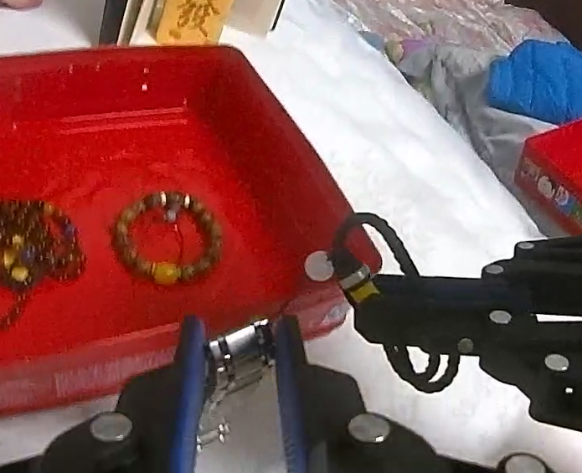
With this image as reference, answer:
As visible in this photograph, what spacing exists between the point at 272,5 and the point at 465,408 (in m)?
0.455

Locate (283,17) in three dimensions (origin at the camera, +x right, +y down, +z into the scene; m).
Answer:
(-0.006, -0.282, 0.623)

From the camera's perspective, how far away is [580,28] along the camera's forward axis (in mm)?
2140

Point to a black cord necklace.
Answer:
[402,249]

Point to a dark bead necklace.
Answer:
[19,257]

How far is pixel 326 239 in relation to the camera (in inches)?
13.29

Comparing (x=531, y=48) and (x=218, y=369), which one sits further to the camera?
(x=531, y=48)

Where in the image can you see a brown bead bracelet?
(167, 236)

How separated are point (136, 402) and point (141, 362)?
157mm

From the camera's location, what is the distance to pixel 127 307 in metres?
0.295

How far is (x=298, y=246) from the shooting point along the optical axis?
362mm

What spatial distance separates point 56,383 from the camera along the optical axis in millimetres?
216

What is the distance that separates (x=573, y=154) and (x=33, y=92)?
0.735m

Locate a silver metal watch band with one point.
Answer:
[234, 359]

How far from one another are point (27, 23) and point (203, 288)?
343 millimetres

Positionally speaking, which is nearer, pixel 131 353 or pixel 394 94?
pixel 131 353

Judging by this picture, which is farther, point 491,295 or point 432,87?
point 432,87

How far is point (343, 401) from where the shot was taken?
92mm

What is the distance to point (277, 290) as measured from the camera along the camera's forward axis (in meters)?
0.342

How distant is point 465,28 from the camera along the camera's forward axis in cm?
187.6

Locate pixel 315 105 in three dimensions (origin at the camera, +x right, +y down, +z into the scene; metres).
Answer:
(0.026, -0.131, 0.507)
